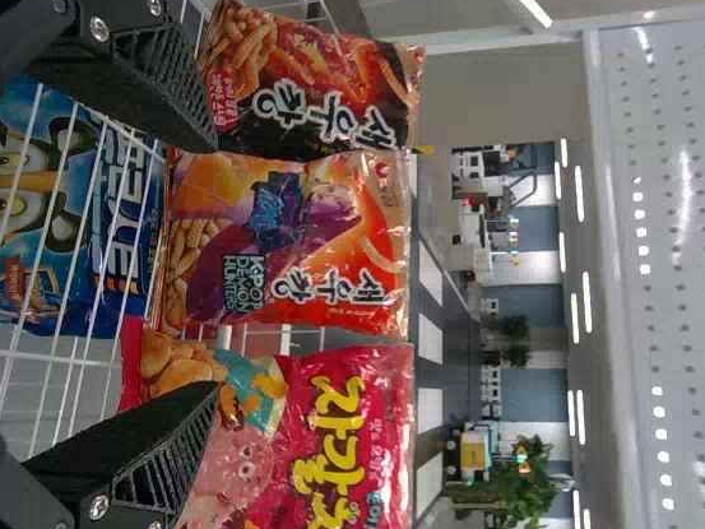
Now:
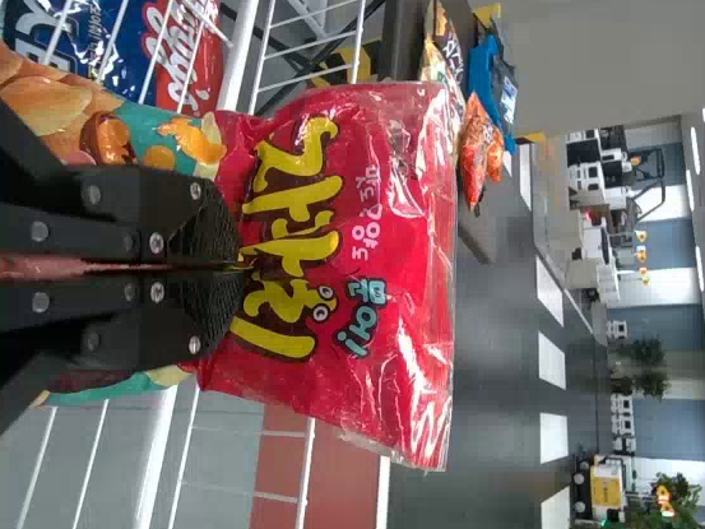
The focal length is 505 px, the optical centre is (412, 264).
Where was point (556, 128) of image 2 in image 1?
[443, 143]
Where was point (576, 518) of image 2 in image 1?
[447, 480]
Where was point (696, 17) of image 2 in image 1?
[560, 71]
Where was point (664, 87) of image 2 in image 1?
[534, 120]
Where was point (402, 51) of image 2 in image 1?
hidden
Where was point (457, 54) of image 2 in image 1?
hidden
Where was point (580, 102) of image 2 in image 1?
[465, 124]
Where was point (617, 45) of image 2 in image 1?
[498, 83]
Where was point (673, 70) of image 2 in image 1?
[542, 108]
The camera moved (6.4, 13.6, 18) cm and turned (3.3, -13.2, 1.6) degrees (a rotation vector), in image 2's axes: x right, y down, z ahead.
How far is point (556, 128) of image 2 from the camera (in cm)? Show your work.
Match in image 1: (443, 143)
Lens distortion: small
Without the rotation = (443, 143) rotated by (-3.3, 13.2, -1.6) degrees = (559, 167)
Disparity in y = 167 - 128 = 39 px
Pixels from centre = 167 - 264 = -97 px
Depth = (focal length × move down - pixels from centre × move ahead) / disparity = (505 × 13.6 - (-97) × 18) / 39 = (6868 - (-1746)) / 39 = 8614 / 39 = 220.9 cm
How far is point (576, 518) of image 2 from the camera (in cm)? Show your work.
Match in image 1: (447, 480)
Lens distortion: small
Without the rotation = (447, 480) rotated by (-3.3, 13.2, -1.6) degrees = (578, 524)
Disparity in y = 524 - 518 = 6 px, too small to triangulate
Estimated depth ≈ 616.1 cm
